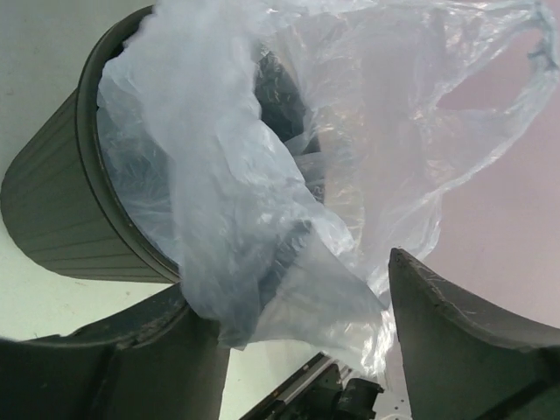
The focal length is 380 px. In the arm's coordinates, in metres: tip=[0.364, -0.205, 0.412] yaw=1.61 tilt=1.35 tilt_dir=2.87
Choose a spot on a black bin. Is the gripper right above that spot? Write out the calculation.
Black bin: at (73, 231)
Where the gripper would land: (3, 303)
Gap right in the picture ≈ -0.008 m (measured parallel to the ground, though from here the point appears right of the landing spot)
Gap up in the picture ≈ 0.046 m
Picture right, in the arm's axes = (cos(yaw), sin(yaw)) = (cos(1.61), sin(1.61)) = (-0.039, 0.999)
Picture up, in the arm's axes = (-sin(yaw), cos(yaw)) = (-0.999, -0.039)
Move = gap right · picture right + gap up · picture up = -0.008 · (-0.039, 0.999) + 0.046 · (-0.999, -0.039) = (-0.046, -0.010) m
Target = tip + move = (0.364, -0.205) + (-0.046, -0.010) = (0.318, -0.215) m
Length of the move = √((-0.046)² + (-0.010)²) = 0.047 m
Lined up (within 0.02 m)? 0.047 ≥ 0.02, so no
